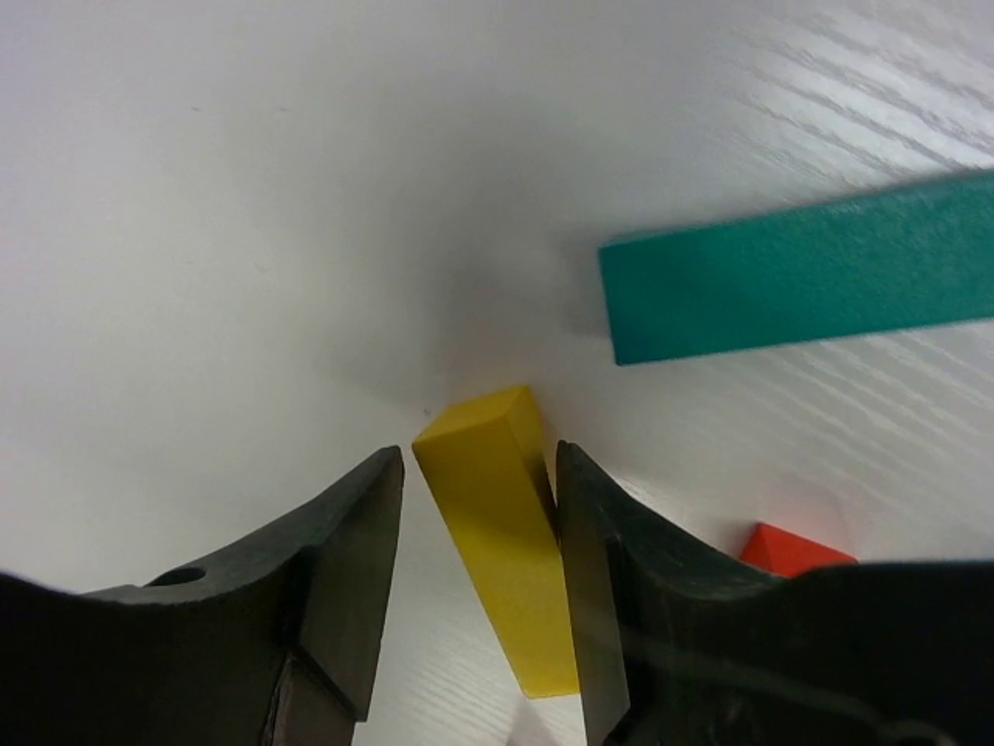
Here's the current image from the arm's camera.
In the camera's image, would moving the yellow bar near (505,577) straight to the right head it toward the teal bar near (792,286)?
yes
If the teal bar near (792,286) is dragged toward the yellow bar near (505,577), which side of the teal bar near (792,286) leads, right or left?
left
